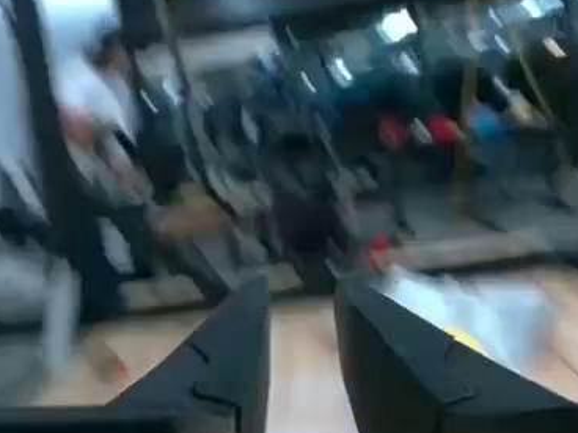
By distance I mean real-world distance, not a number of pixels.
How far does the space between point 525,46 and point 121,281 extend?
13.537ft

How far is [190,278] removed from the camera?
30.35 inches

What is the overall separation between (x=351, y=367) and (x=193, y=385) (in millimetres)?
40

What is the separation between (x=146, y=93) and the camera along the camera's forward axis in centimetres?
265.8

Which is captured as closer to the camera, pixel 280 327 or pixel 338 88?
pixel 280 327

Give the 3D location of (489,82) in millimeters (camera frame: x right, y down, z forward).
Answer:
(1573, -1059, 4097)

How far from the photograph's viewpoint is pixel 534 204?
4.50 meters

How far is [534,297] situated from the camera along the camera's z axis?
1.888 feet

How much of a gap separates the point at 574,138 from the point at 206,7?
3120 millimetres

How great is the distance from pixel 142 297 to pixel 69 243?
0.15m

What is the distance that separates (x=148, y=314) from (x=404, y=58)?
3612 millimetres

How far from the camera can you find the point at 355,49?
388.6 centimetres

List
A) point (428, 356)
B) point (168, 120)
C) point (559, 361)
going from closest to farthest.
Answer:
point (428, 356) → point (559, 361) → point (168, 120)

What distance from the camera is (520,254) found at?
79.3 centimetres

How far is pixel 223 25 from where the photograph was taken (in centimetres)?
366.9

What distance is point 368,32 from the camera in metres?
3.87

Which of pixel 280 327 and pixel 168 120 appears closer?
pixel 280 327

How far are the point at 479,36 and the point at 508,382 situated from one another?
4423 mm

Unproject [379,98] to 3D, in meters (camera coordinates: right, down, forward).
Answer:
(0.693, -0.918, 4.001)

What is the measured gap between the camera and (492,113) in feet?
13.63

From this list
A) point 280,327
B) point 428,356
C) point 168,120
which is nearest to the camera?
point 428,356

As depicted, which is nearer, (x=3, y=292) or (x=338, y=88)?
(x=3, y=292)

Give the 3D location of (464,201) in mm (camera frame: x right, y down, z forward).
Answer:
(1534, -133, 4589)
